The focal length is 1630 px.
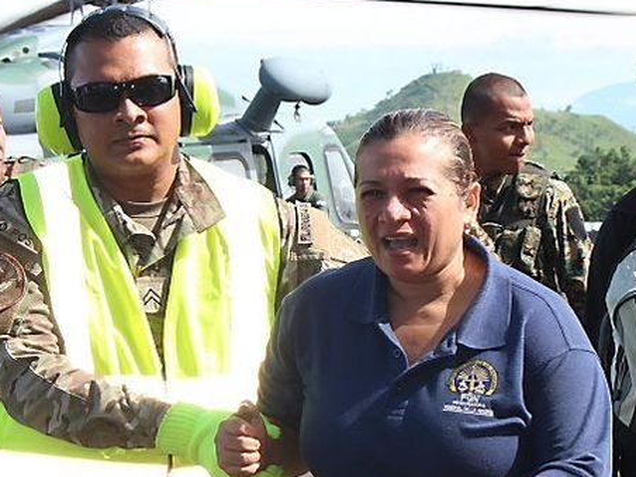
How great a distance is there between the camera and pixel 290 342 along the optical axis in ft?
10.1

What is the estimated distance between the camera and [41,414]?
3.16m

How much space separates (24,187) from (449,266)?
101 cm

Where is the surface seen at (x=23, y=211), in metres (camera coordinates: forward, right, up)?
(3.42, -0.62, 0.06)

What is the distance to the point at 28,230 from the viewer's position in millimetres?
3383

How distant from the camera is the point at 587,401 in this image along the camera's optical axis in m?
2.81

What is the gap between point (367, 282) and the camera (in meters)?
3.01

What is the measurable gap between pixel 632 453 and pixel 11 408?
1457 millimetres

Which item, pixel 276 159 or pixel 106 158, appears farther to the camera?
pixel 276 159

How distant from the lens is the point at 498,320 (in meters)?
2.86

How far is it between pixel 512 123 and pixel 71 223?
344cm

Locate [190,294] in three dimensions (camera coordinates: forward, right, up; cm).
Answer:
(343, -27, -12)

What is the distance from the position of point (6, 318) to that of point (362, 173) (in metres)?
0.86

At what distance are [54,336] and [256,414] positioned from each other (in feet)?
1.72

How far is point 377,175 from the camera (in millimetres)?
2863

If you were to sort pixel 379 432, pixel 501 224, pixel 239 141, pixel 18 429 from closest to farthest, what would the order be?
pixel 379 432 < pixel 18 429 < pixel 501 224 < pixel 239 141

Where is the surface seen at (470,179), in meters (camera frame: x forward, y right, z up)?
(2.96, 0.28, 0.11)

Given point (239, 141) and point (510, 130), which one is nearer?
point (510, 130)

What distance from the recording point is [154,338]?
3435 mm

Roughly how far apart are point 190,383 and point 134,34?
29.6 inches

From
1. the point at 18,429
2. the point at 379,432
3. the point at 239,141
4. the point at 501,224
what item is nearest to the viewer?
the point at 379,432

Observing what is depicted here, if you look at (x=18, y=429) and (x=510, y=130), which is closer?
(x=18, y=429)

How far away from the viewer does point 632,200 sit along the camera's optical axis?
4001 mm
